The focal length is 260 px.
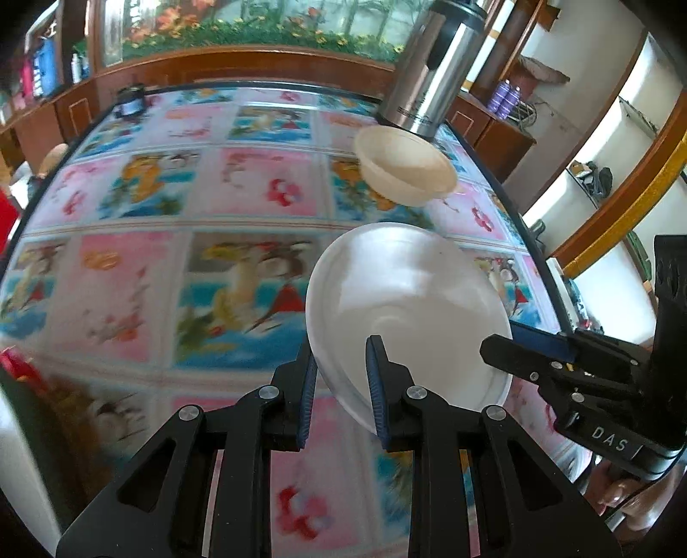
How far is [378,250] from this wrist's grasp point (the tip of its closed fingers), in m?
0.064

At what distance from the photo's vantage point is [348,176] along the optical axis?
1.034ft

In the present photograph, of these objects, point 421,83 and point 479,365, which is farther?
point 421,83

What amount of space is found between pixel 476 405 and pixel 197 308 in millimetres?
205

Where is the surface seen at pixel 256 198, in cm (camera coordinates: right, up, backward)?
(-8.7, 8.6, -25.8)

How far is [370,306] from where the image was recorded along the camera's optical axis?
0.165 m

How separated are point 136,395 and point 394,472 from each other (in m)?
0.201

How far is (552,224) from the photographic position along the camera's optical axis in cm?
104.8

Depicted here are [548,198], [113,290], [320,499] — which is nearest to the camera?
[320,499]

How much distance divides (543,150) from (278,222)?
1624mm

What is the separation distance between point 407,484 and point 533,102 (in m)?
1.840

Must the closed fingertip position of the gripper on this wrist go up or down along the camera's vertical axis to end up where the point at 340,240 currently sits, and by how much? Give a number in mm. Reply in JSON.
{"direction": "up", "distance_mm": 56}

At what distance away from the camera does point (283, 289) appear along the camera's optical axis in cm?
21.6

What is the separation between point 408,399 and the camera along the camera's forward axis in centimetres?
7.5

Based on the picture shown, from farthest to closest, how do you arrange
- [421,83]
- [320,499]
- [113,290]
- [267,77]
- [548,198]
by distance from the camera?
[548,198] → [267,77] → [421,83] → [113,290] → [320,499]

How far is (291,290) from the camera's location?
0.217 meters

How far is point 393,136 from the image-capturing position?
0.330 metres

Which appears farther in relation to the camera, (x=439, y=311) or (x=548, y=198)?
(x=548, y=198)

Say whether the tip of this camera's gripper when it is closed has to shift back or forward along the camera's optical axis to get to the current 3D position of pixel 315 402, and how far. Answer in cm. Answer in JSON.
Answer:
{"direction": "forward", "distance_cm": 4.6}

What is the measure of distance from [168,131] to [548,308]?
2.056ft

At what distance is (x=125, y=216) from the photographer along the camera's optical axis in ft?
0.681

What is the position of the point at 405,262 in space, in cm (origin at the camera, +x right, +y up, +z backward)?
(4.2, 1.2, -16.9)

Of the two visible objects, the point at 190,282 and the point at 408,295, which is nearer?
the point at 408,295

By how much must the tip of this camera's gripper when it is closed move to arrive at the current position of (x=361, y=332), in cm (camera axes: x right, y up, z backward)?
(1.3, 0.4, -2.7)

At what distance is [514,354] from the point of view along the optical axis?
0.389 ft

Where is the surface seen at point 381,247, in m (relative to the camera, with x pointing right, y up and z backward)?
(0.025, 0.020, -0.157)

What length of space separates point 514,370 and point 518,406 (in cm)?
15.1
